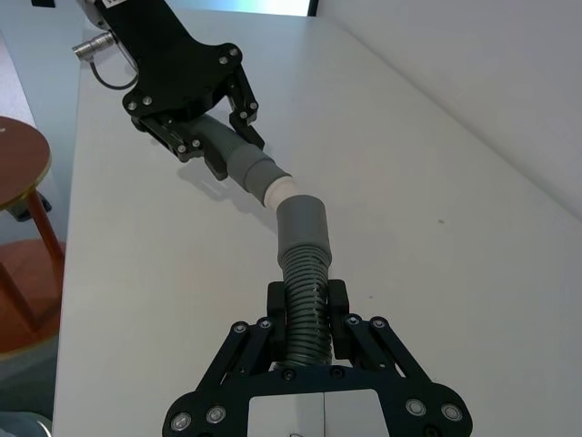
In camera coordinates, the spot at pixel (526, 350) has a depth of 245 mm.
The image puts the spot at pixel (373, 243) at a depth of 314 mm.
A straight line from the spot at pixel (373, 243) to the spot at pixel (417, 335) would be 86 mm long.
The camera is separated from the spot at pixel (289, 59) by 538 mm.
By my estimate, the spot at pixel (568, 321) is 254 mm from the camera.
